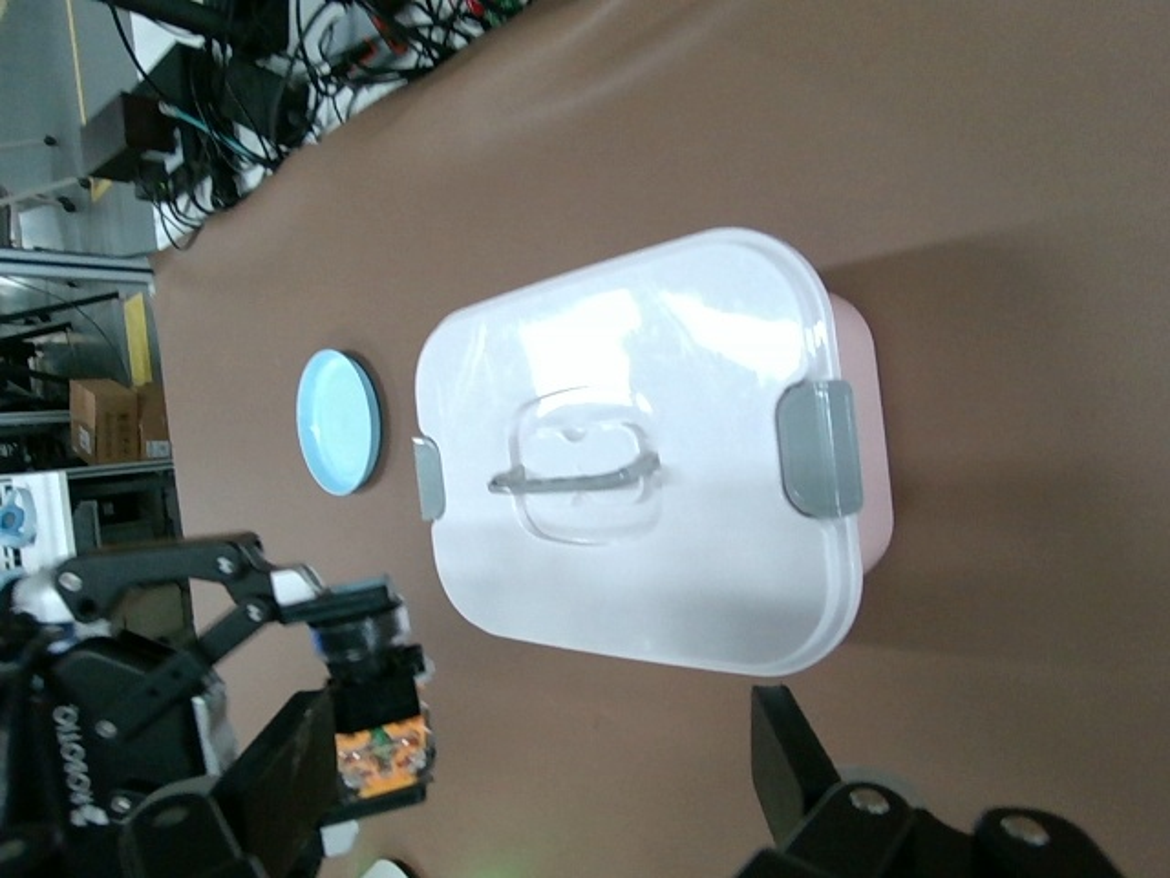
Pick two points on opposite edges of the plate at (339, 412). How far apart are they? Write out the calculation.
Real span ~ 18.5 cm
Edges: (339, 352), (339, 494)
Span in the image = 494 - 352 = 142 px
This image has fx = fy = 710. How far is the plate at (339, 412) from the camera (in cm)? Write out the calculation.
Depth = focal length * real span / span in the image = 710 * 18.5 / 142 = 92.5 cm
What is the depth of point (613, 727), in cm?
64.3
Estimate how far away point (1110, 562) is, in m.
0.39
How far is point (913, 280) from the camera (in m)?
0.45
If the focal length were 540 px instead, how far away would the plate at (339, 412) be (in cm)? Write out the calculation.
Depth = focal length * real span / span in the image = 540 * 18.5 / 142 = 70.4 cm
